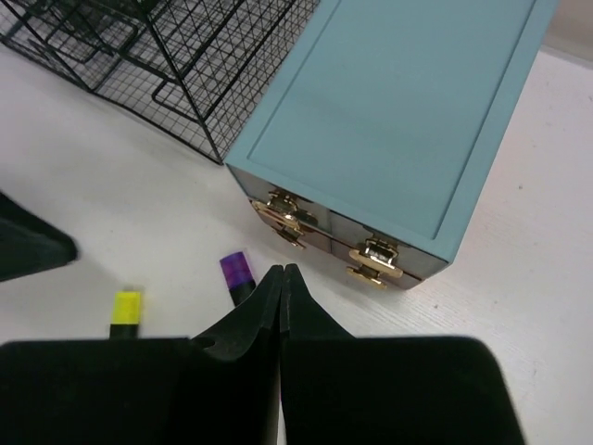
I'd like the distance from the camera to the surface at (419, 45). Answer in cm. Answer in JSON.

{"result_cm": 25.8}

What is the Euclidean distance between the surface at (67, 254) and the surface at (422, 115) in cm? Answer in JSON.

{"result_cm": 23.2}

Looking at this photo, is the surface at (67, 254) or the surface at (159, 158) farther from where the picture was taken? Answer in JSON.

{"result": "surface at (159, 158)"}

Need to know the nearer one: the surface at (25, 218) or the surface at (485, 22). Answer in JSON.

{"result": "surface at (25, 218)"}

